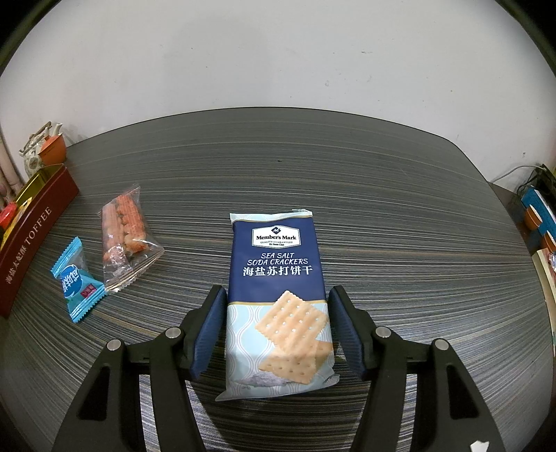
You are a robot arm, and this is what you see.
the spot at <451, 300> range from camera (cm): 11.7
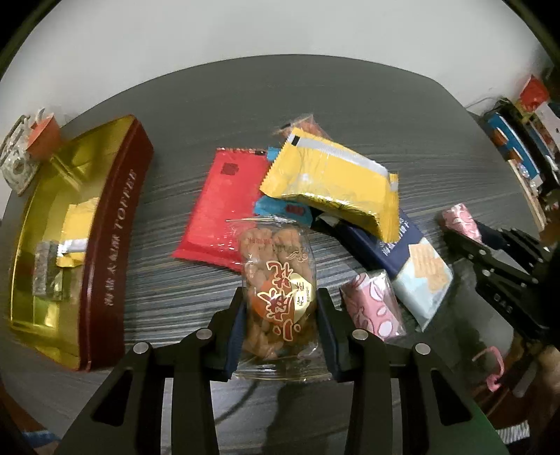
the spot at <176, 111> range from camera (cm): 23.3
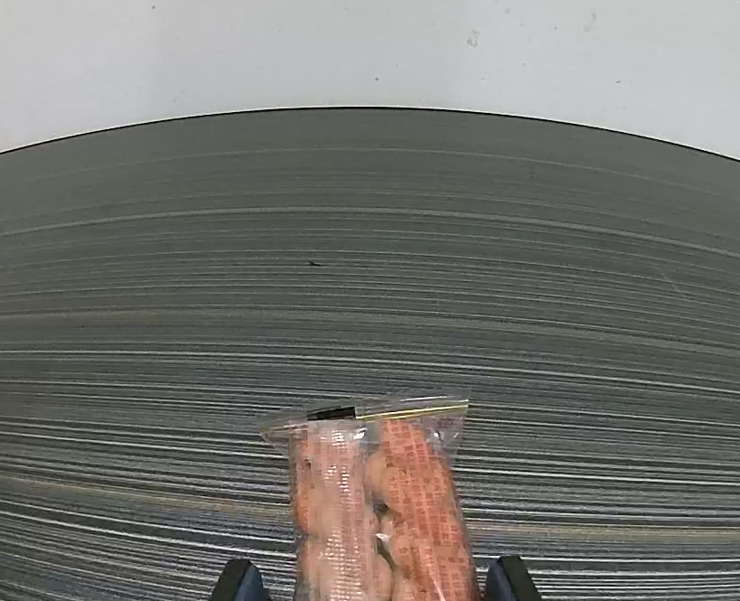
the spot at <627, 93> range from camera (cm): 34.7
